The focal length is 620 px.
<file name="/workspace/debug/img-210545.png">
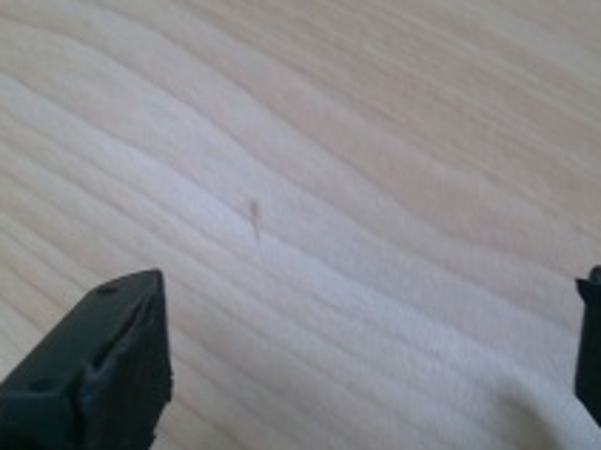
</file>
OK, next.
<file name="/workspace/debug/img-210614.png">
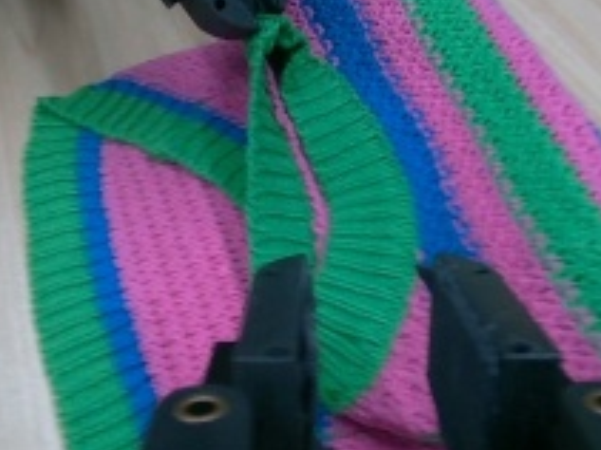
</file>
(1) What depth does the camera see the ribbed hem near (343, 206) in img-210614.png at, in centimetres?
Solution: I'd estimate 16.7 centimeters.
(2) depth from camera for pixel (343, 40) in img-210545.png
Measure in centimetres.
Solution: I'd estimate 16.4 centimeters.
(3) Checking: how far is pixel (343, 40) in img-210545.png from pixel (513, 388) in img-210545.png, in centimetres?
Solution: My estimate is 9.7 centimeters.
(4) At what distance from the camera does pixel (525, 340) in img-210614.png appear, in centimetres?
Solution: The depth is 7.2 centimeters.
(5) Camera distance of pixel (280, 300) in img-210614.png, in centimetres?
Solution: Around 8.6 centimeters.
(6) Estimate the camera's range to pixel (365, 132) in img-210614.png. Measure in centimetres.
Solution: Somewhere near 18.0 centimeters.
